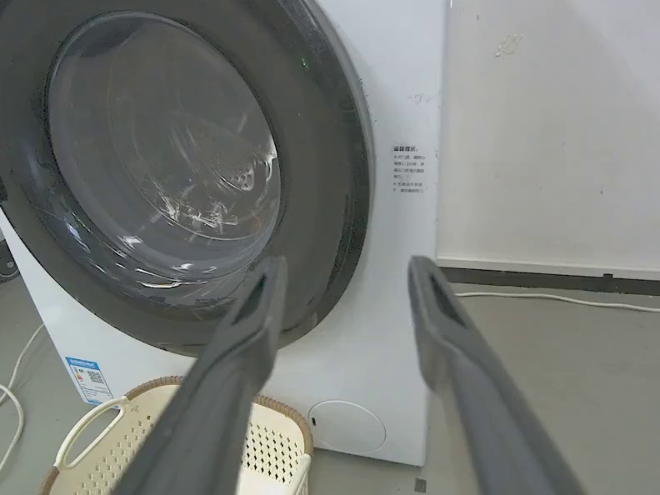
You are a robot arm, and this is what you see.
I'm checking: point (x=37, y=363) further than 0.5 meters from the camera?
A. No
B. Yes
B.
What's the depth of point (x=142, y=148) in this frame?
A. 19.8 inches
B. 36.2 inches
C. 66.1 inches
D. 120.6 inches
A.
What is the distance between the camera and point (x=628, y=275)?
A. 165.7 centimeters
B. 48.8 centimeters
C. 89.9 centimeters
C.
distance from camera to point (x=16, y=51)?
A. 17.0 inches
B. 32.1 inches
A.
